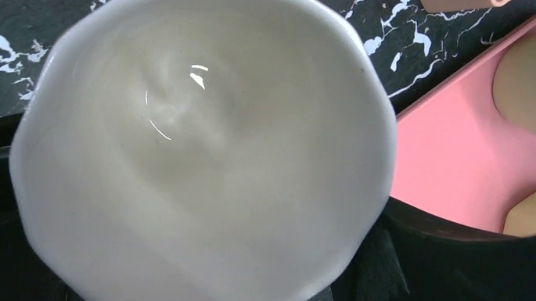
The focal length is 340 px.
> The pink tray @ (473, 163) should sit in the middle of the final image. Trimming is not allowed, only adding canvas: which side, right or left? Answer in JSON.
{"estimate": "right"}
> If the robot shifts sideways to the camera's left, does it go away from or toward the pink tray @ (473, 163)? Answer in JSON.
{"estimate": "away from"}
